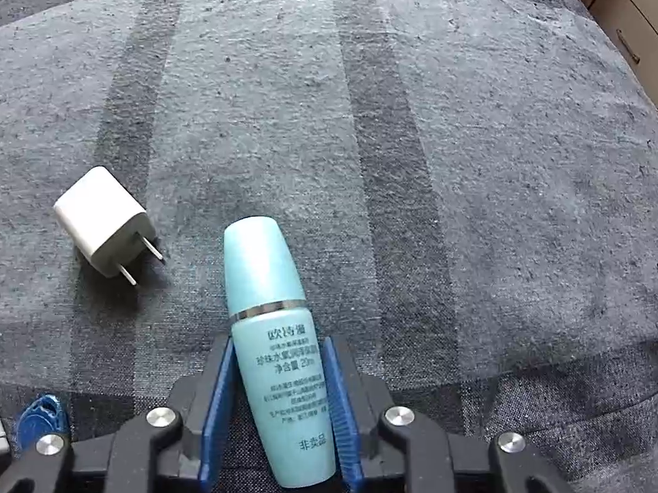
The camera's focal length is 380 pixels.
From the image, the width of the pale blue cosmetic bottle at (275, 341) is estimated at 1.0in.
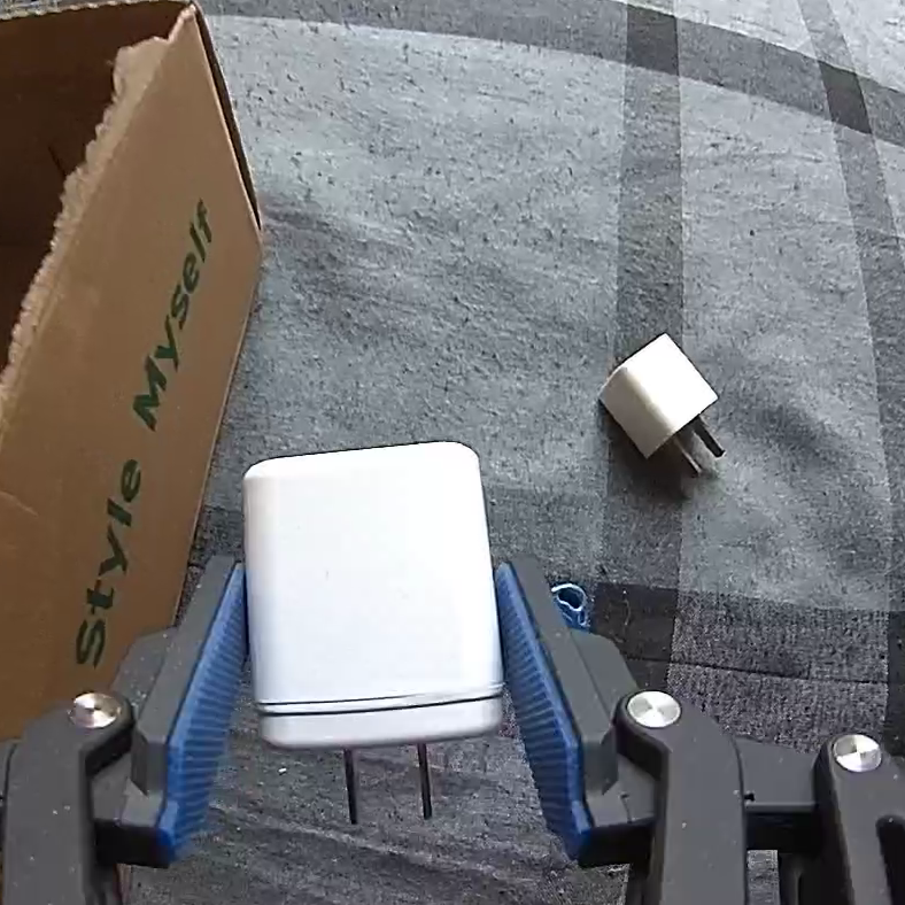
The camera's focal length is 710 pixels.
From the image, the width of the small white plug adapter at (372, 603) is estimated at 1.5in.
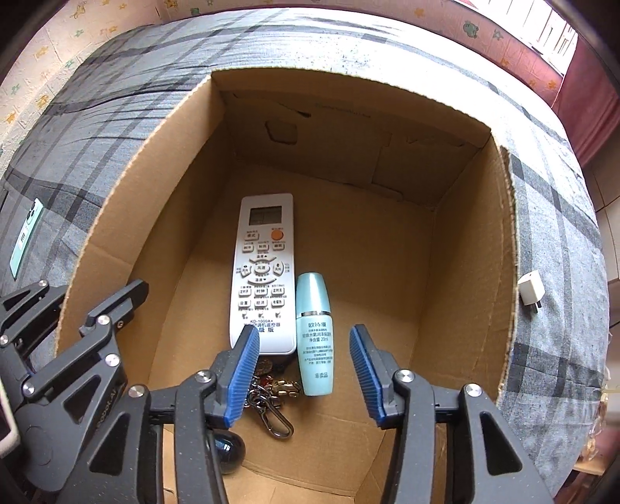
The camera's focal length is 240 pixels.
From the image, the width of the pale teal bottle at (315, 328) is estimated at 1.0in.
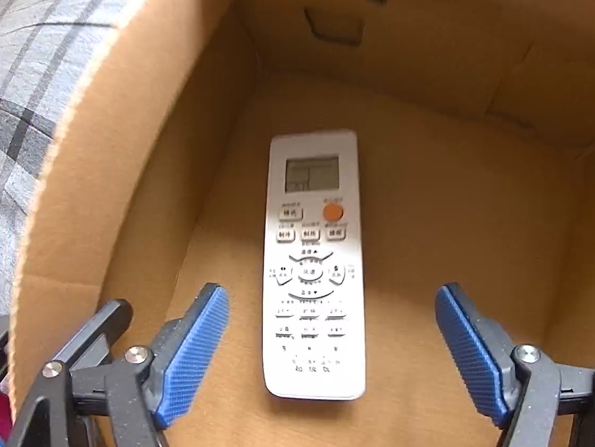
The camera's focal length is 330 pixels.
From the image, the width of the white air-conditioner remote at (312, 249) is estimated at 1.8in.
